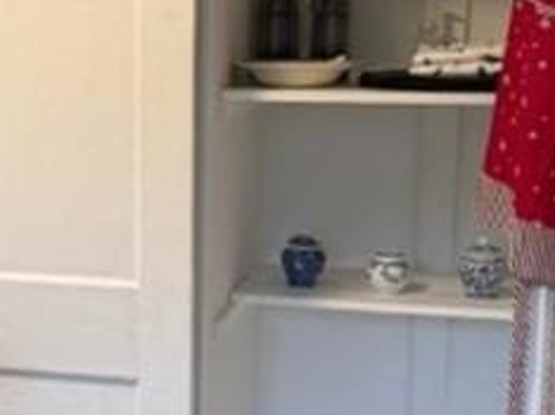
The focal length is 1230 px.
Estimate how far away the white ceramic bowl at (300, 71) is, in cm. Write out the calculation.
Edge pixels: (241, 73), (349, 69)
Real span ≈ 23.0 cm
Apparent span = √((349 - 241)² + (73 - 69)²) = 108 px
Depth = focal length · real span / apparent span = 1230 · 23.0 / 108 = 261.9 cm
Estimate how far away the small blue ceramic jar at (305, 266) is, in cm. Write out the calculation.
Edge pixels: (303, 234), (303, 291)
Real span ≈ 13.2 cm
Apparent span = 291 - 234 = 57 px
Depth = focal length · real span / apparent span = 1230 · 13.2 / 57 = 284.8 cm
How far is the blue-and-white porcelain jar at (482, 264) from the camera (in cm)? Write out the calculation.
Edge pixels: (482, 235), (482, 299)
Real span ≈ 14.4 cm
Apparent span = 299 - 235 = 64 px
Depth = focal length · real span / apparent span = 1230 · 14.4 / 64 = 276.8 cm
